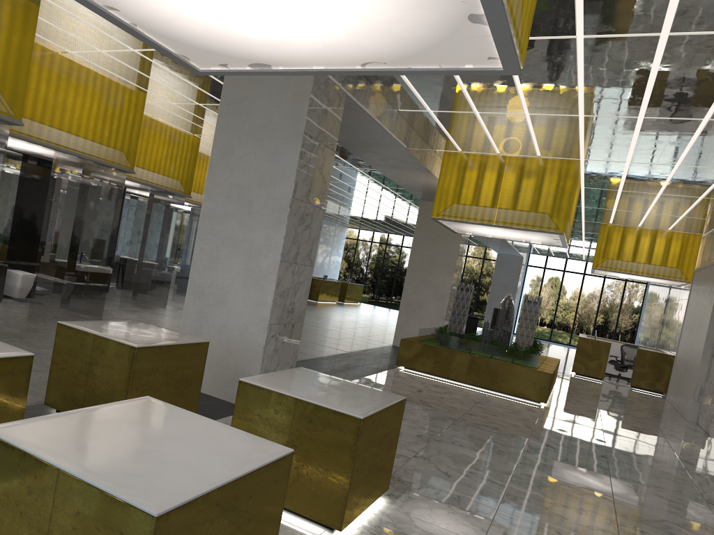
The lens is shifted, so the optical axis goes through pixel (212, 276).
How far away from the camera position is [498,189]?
14.8 metres

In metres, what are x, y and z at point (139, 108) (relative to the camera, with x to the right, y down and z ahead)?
(-1.83, -4.24, 14.98)

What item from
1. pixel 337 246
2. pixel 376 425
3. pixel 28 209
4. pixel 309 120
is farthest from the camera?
pixel 337 246

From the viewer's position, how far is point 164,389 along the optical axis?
726cm

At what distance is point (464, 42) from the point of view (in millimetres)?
4234

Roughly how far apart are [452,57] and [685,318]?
21.4m

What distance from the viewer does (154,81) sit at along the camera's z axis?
1377cm

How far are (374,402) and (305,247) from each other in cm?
430

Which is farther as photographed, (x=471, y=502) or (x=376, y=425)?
(x=471, y=502)

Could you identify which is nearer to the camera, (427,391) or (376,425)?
(376,425)

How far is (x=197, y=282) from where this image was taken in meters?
9.94

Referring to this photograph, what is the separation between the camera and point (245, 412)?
588cm

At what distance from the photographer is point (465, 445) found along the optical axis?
9.46m

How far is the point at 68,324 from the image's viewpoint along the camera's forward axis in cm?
722

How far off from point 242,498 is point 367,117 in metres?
9.49

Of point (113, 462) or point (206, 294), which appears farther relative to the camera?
point (206, 294)

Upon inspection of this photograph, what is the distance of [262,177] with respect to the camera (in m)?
9.39

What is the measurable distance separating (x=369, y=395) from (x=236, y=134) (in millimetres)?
5103

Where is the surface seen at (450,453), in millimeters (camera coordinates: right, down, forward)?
(3528, 2631, 8858)

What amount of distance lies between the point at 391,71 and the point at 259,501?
3616mm

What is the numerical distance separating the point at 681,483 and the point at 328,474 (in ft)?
25.7

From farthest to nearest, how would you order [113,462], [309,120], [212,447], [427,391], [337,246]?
[337,246] > [427,391] > [309,120] > [212,447] > [113,462]

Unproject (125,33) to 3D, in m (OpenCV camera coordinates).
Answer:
(-1.56, -4.39, 10.76)
